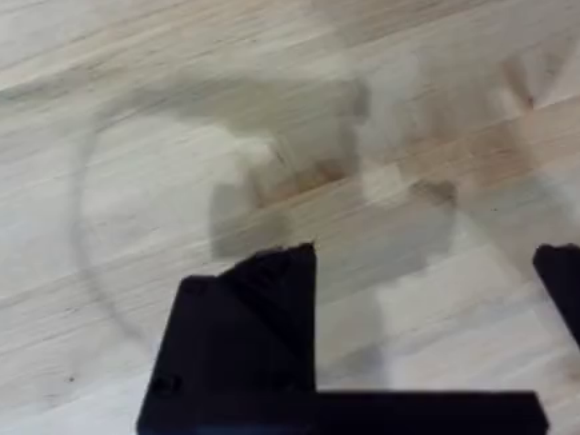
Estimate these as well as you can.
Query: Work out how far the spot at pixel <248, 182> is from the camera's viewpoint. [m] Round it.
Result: 0.37
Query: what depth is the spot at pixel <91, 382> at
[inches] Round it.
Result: 15
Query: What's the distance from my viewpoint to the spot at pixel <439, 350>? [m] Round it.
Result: 0.40
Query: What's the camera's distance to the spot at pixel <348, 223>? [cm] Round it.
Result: 38
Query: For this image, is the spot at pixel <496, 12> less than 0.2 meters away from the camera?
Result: No
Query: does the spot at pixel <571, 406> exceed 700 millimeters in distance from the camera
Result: No
